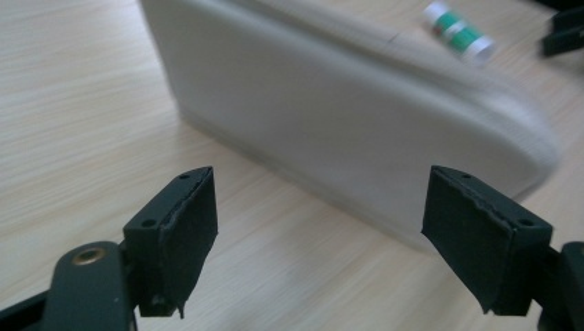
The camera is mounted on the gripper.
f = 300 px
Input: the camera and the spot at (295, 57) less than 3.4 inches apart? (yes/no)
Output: no
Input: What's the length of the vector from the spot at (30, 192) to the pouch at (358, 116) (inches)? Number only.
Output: 7.7
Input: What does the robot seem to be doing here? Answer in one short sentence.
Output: It seems to be reaching with its open gripper towards a pale grey object on the table.
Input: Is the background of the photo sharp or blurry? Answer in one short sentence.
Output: The background is blurry, while the gripper's fingers look sharper.
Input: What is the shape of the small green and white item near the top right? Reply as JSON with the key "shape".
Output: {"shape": "cylinder"}
